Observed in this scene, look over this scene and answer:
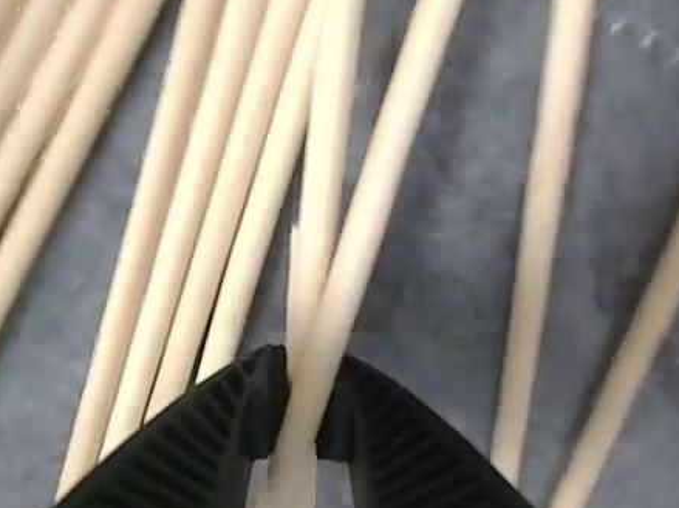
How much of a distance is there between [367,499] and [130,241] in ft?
0.193

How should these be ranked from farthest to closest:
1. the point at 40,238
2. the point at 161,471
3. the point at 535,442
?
the point at 535,442, the point at 40,238, the point at 161,471

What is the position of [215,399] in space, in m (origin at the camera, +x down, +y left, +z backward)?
(0.023, 0.019, -0.110)

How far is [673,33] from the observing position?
10.9 cm

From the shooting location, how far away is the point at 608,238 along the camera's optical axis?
0.403ft

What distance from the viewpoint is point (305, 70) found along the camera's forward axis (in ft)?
0.360

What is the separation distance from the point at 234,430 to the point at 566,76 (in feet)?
0.244

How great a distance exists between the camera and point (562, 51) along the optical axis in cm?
10.7

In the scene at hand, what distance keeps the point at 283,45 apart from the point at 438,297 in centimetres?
5.2

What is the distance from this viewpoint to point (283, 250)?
0.122 m

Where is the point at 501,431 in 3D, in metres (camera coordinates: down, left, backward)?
(0.035, -0.032, -0.137)

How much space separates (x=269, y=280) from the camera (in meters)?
0.125

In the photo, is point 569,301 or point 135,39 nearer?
point 135,39

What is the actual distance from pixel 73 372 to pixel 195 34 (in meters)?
0.068

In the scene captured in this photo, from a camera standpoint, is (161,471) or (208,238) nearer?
(161,471)

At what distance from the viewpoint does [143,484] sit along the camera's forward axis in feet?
0.305

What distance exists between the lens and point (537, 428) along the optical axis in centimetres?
13.8

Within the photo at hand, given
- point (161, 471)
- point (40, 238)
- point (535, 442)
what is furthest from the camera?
point (535, 442)

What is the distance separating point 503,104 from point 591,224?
27 mm

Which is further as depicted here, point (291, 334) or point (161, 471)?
point (291, 334)

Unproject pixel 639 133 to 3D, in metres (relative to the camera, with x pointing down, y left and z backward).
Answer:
(-0.020, -0.050, -0.115)

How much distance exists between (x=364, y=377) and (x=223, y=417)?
0.025 metres

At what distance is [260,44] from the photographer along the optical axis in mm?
108
